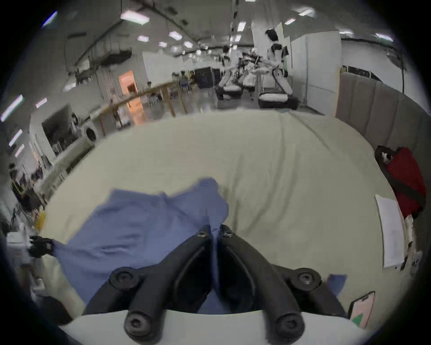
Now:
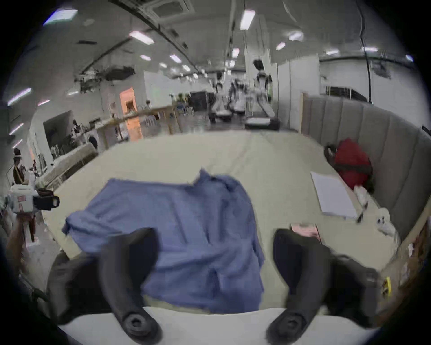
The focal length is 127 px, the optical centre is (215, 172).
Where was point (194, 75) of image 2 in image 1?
[197, 51]
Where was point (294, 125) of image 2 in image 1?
[311, 103]
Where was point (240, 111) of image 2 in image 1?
[250, 86]
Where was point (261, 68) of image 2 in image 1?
[275, 39]
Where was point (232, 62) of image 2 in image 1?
[238, 37]
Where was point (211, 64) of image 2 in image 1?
[215, 39]
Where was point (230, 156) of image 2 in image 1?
[264, 157]
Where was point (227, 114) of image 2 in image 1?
[236, 89]
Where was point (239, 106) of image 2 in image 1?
[249, 81]
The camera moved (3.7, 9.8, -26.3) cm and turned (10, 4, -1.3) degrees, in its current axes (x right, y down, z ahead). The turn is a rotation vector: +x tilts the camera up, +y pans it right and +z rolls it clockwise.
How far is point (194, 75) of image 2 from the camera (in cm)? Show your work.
In image 1: (197, 51)
Lens distortion: too large to triangulate
Depth ≈ 611.4 cm
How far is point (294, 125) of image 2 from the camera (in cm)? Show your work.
In image 1: (311, 103)
Lens distortion: too large to triangulate
Depth ≈ 260.1 cm
